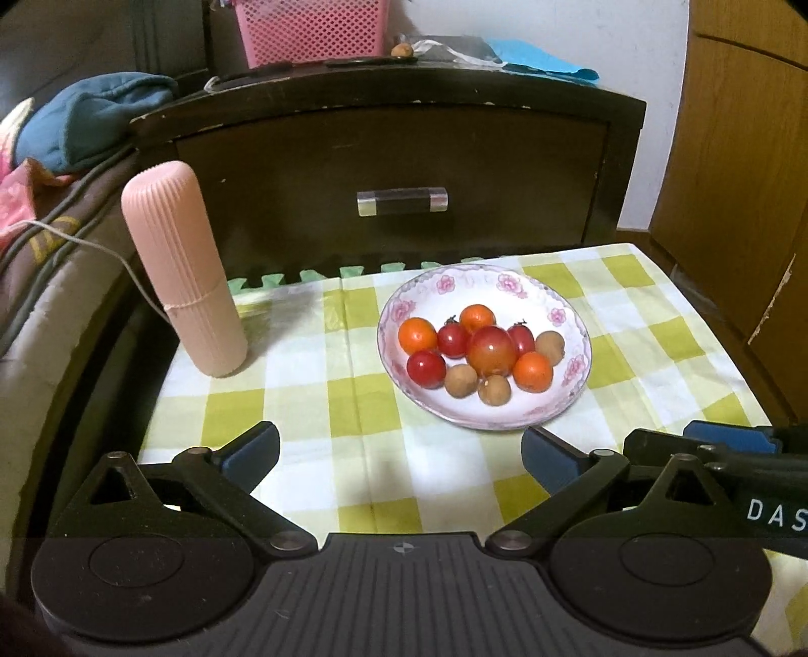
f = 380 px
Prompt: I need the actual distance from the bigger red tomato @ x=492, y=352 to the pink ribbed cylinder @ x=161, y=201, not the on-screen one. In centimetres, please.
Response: That's roughly 25.7 centimetres.

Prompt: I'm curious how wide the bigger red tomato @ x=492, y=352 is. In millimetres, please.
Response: roughly 38 millimetres

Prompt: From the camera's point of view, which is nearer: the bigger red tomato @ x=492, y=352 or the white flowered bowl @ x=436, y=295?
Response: The bigger red tomato sits closer.

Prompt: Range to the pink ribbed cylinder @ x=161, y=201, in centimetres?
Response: Maybe 18.9 centimetres.

